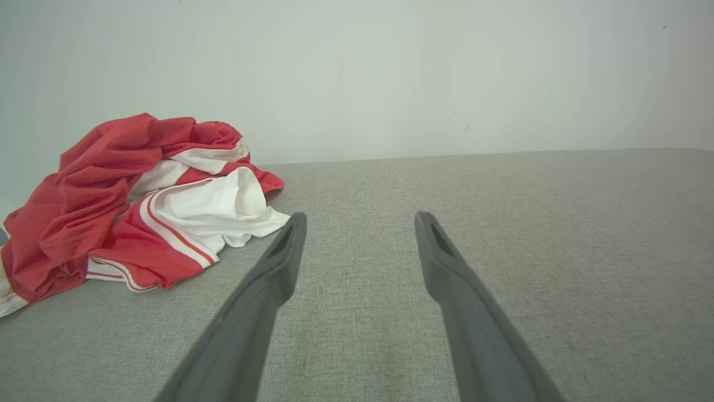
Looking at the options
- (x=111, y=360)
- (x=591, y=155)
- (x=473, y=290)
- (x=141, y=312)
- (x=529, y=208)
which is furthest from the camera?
(x=591, y=155)

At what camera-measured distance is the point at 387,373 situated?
0.166 metres

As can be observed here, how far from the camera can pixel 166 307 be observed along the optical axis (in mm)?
212

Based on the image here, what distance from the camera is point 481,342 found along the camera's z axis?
0.062 m

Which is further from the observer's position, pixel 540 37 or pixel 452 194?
pixel 540 37

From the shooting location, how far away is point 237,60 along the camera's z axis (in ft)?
1.679

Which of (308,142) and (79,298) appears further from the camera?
(308,142)

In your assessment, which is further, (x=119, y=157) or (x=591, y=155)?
(x=591, y=155)

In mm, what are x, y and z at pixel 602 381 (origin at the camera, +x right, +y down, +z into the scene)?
(150, 103, 154)

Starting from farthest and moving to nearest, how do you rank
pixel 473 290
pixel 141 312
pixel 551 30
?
pixel 551 30 > pixel 141 312 > pixel 473 290

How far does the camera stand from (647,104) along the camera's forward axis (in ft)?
1.814

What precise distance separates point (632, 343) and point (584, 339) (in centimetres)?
3.2

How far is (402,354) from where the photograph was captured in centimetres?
17.4

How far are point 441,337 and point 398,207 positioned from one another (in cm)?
14.9

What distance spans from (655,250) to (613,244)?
0.037 meters

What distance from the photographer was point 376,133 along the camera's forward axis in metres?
0.588

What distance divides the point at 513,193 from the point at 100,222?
1.358 feet

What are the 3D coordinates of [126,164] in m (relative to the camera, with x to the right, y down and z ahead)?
(-0.209, -0.044, 0.235)

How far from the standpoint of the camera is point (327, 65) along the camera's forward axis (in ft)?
1.702

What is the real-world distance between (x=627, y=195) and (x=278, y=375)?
414 mm

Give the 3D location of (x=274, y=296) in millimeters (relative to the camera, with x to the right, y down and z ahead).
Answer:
(-24, 24, 78)

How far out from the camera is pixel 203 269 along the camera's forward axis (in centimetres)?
24.0

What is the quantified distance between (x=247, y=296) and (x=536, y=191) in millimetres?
350
